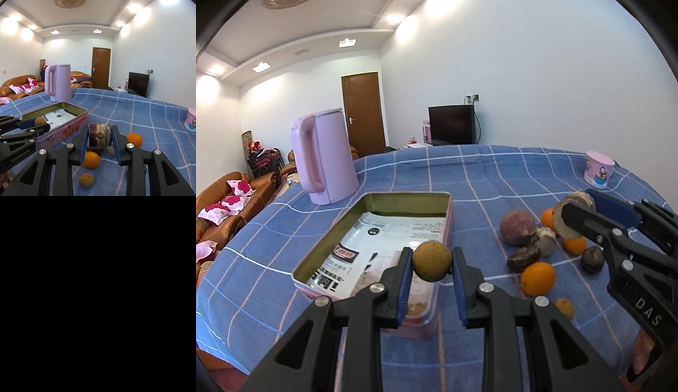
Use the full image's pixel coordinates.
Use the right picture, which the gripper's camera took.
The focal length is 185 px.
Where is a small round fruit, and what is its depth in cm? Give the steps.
Pixel: (431, 261)
Endpoints: (432, 240), (432, 282)
Apparent span = 282 - 240 = 42 px
Real span ≈ 2.5 cm
Depth = focal length × real span / apparent span = 185 × 2.5 / 42 = 11.0 cm
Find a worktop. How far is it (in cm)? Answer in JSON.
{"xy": [482, 169], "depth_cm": 45.3}
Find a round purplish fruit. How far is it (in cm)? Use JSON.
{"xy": [517, 227], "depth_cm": 21.0}
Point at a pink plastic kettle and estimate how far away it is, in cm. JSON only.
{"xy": [324, 157], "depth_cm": 33.9}
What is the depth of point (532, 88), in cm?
101.5
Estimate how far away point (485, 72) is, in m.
1.31
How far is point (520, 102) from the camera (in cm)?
116.4
